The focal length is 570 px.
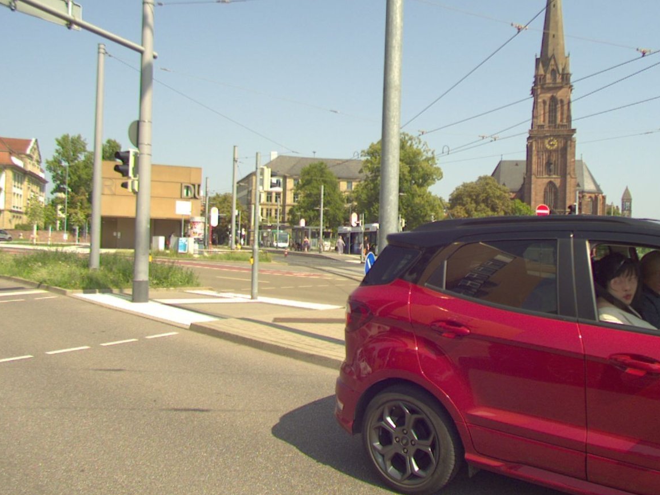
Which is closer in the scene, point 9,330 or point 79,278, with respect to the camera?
point 9,330

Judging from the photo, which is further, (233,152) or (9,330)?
(233,152)

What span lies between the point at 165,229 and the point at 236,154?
71.4ft

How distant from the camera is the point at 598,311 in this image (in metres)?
3.65

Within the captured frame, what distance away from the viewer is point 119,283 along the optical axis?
49.5 ft

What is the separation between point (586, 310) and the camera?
11.9 ft

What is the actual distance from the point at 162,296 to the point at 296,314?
4.50 meters

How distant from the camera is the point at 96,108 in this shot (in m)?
18.0

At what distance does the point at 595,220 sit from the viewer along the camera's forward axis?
130 inches

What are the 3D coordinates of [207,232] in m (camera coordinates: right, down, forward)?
(-10.07, -1.24, 47.77)

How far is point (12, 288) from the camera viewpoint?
15412mm

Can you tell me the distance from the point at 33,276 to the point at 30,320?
264 inches

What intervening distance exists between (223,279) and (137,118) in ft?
34.1

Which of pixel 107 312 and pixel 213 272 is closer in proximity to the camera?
pixel 107 312

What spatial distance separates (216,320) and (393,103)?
5.27 meters

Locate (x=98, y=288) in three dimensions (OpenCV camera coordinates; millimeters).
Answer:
(-5713, 984, 14417)

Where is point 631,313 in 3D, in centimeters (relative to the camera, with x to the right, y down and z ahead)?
(204, 43, 378)

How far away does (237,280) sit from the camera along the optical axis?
2120cm

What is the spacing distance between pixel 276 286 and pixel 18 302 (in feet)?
26.9

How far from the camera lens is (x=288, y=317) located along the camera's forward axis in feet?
32.4

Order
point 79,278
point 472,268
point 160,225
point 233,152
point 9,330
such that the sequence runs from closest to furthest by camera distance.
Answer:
point 472,268
point 9,330
point 79,278
point 233,152
point 160,225

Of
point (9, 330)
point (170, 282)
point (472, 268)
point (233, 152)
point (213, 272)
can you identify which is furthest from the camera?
point (233, 152)

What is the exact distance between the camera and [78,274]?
51.1 ft
